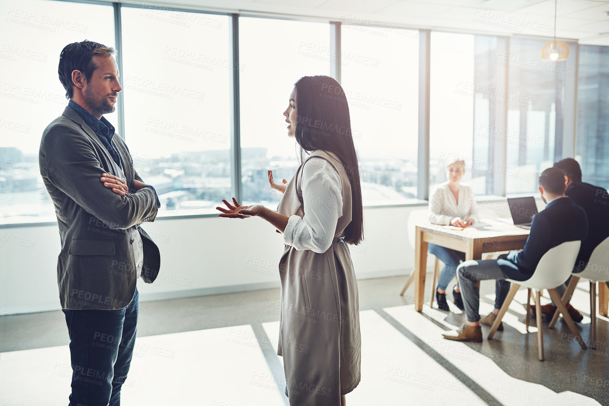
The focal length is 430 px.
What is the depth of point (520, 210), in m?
3.455
